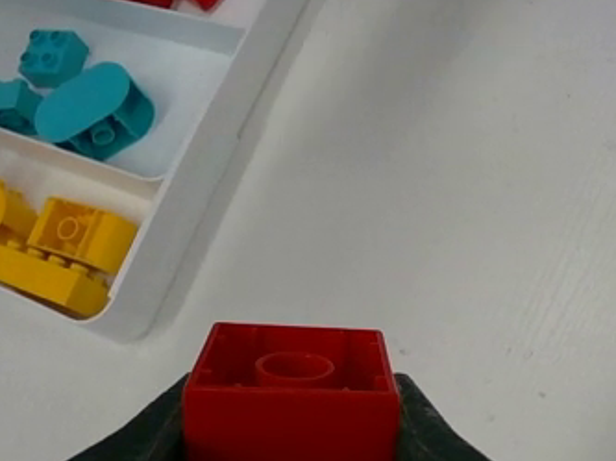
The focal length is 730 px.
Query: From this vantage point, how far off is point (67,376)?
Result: Approximately 399 mm
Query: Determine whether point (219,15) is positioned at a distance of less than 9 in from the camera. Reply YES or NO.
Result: NO
